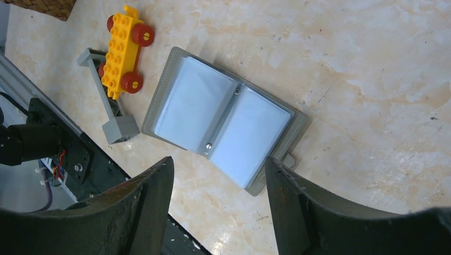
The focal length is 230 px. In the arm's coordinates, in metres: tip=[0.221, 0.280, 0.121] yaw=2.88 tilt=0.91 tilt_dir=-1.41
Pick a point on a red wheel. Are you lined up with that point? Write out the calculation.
Red wheel: at (143, 33)
Where the gripper would land if lowered straight down: (263, 144)
Gap right in the picture ~ -0.155 m
Gap up in the picture ~ 0.129 m
Picture right, in the arm's axes = (cos(yaw), sin(yaw)) = (cos(2.88), sin(2.88)) = (-0.966, 0.259)
Picture up, in the arm's axes = (-sin(yaw), cos(yaw)) = (-0.259, -0.966)
Move = gap right * picture right + gap up * picture up = -0.155 * (-0.966, 0.259) + 0.129 * (-0.259, -0.966) = (0.116, -0.165) m
Target = tip + move = (0.221, 0.280) + (0.116, -0.165) = (0.337, 0.115) m
Length of the move = sqrt(0.116**2 + (-0.165)**2) = 0.202 m
Lined up (within 0.02 m)? 0.202 >= 0.02, so no
